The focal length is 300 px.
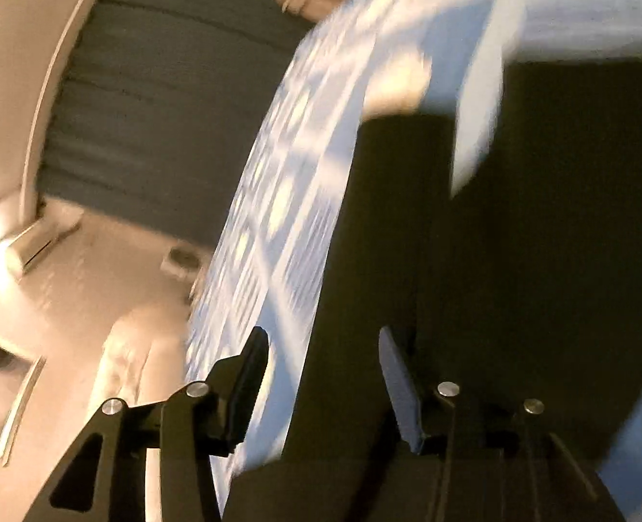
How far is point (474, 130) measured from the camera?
160 mm

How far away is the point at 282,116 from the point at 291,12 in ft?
7.598

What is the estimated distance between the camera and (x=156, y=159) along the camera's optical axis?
249.6 cm

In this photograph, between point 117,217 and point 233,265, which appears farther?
point 117,217

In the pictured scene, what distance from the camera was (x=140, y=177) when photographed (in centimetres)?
252.4

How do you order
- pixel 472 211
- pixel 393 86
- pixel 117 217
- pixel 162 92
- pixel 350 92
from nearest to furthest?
pixel 472 211 → pixel 393 86 → pixel 350 92 → pixel 162 92 → pixel 117 217

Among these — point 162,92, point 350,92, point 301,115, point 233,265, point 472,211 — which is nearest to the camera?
point 472,211

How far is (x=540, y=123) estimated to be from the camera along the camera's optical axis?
0.368 feet

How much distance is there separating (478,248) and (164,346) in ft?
6.113

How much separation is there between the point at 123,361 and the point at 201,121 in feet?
7.200

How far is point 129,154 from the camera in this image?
7.832ft

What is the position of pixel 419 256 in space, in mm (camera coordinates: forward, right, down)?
(171, 59, -3)

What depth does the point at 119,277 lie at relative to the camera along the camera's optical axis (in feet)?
7.483

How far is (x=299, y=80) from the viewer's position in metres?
0.839

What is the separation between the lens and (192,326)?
5.669 ft

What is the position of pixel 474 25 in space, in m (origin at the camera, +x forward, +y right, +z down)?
(0.167, 0.130, -0.199)

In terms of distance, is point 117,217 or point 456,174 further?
point 117,217

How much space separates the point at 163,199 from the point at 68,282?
1277 mm

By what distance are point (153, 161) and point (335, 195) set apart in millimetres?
2880

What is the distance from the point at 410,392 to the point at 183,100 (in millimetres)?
3044

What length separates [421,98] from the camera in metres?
0.222

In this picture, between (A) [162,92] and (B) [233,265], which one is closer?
(B) [233,265]

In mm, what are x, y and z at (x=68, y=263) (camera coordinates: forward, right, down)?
(2089, -2402, 35)
